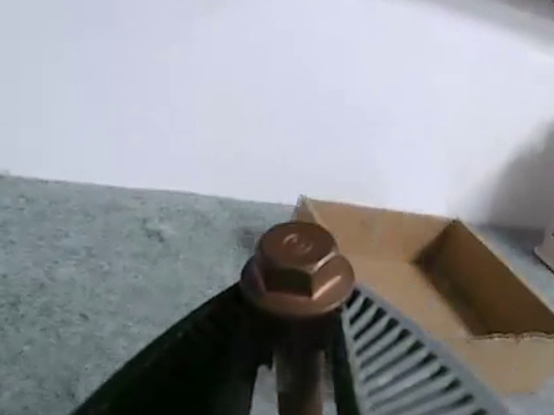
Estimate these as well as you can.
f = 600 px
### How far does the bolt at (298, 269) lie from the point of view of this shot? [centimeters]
11.2 centimeters.

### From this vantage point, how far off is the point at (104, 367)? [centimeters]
33.0 centimeters.

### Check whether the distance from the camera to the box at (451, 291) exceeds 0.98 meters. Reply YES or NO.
NO.

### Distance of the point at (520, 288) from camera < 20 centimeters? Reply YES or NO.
NO.

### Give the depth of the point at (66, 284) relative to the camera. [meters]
0.385 meters.

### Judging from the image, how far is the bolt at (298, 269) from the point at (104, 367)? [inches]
9.8 inches.

